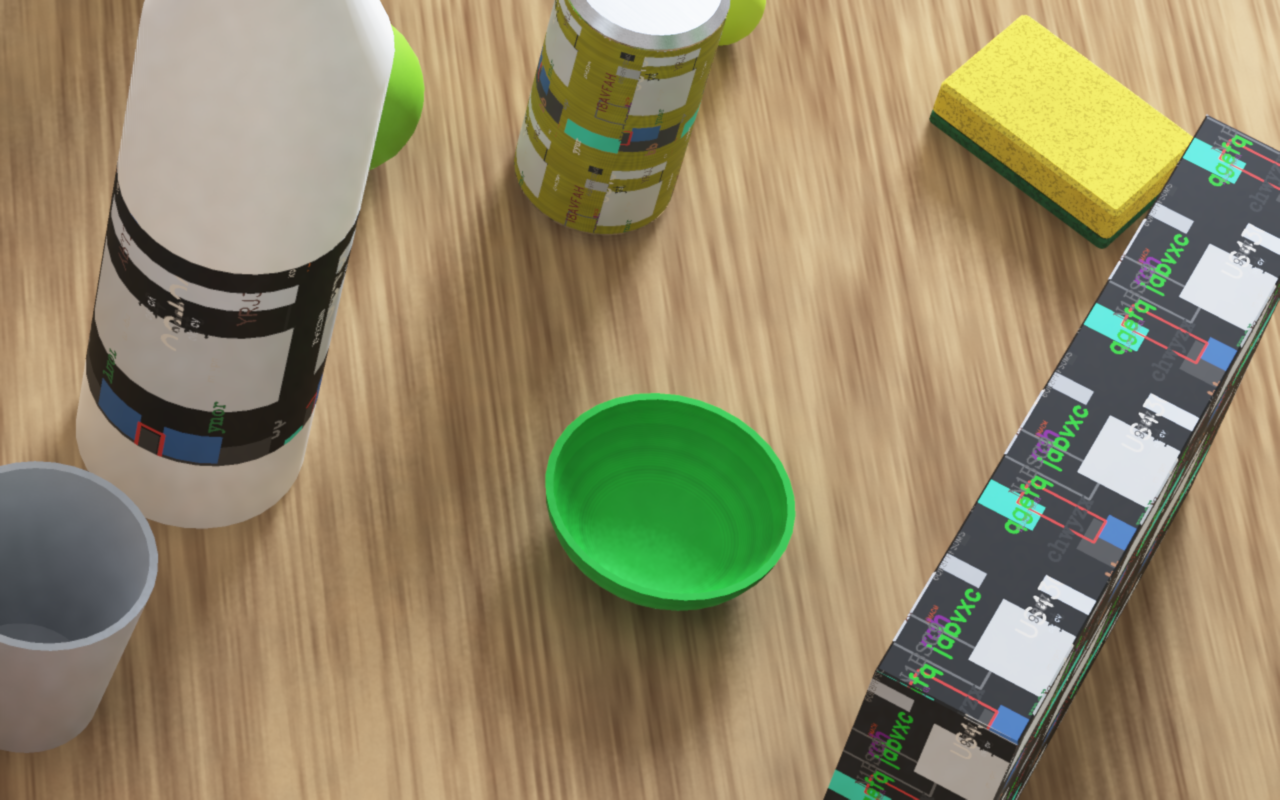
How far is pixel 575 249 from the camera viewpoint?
6.409 ft

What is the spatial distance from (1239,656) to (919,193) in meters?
0.246

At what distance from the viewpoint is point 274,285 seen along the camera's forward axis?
67.89 inches

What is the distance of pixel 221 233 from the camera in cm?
169.8

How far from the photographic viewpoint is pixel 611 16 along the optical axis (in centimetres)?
186.7

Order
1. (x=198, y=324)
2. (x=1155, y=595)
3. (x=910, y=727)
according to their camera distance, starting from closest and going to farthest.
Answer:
(x=910, y=727)
(x=198, y=324)
(x=1155, y=595)

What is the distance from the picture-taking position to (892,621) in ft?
6.141

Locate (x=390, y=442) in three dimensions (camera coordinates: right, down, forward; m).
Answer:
(-0.096, 0.016, 1.878)

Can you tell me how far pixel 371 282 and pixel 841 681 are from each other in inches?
9.81

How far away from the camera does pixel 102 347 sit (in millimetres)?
1789

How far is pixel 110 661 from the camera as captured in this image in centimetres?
172.5

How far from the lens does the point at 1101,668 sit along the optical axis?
1877 millimetres

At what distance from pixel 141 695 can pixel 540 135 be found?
294 millimetres

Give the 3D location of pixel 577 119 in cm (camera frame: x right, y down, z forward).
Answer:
(-2.4, -11.0, 190.7)

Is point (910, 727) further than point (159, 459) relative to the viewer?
No

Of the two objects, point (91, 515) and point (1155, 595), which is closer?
point (91, 515)

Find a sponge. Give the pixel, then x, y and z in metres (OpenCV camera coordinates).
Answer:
(1060,130), at (0.173, -0.111, 2.008)

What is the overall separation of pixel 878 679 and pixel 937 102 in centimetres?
45.9
